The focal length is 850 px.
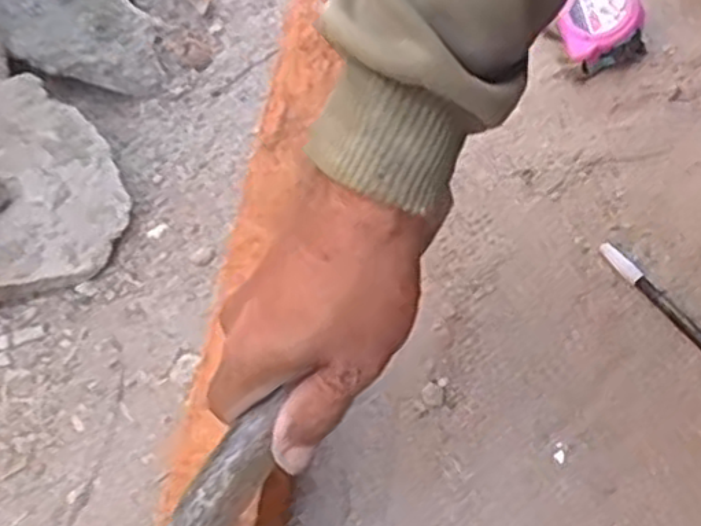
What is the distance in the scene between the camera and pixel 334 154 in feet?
1.23

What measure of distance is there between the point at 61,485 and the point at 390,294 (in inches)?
11.88

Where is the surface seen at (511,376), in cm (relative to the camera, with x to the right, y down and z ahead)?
(10.3, 7.4, 54.1)

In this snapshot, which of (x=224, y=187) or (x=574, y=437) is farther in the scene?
(x=224, y=187)

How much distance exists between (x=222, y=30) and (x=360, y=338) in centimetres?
42.6

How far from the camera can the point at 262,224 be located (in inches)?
22.29

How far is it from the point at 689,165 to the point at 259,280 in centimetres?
34.6

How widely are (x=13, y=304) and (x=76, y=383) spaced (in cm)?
7.9

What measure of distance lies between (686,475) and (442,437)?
0.15 meters

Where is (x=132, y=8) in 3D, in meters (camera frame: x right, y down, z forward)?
(-0.153, -0.186, 0.700)

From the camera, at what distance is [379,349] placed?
0.39m

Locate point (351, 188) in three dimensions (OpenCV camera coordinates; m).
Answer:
(0.003, -0.031, 0.371)

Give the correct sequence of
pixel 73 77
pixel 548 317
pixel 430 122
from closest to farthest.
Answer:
pixel 430 122
pixel 548 317
pixel 73 77

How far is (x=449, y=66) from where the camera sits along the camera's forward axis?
1.137ft

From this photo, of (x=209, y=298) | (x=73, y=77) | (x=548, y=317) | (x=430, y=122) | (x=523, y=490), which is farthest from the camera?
(x=73, y=77)

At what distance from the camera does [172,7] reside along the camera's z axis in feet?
2.47

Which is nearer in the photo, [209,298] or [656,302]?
[656,302]

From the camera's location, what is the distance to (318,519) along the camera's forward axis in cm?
52.3

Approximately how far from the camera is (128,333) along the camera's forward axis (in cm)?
62.3

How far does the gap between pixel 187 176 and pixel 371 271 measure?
330 millimetres

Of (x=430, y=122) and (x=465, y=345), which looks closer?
(x=430, y=122)

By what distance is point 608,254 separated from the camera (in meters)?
0.56

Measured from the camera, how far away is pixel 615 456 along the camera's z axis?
0.50 m
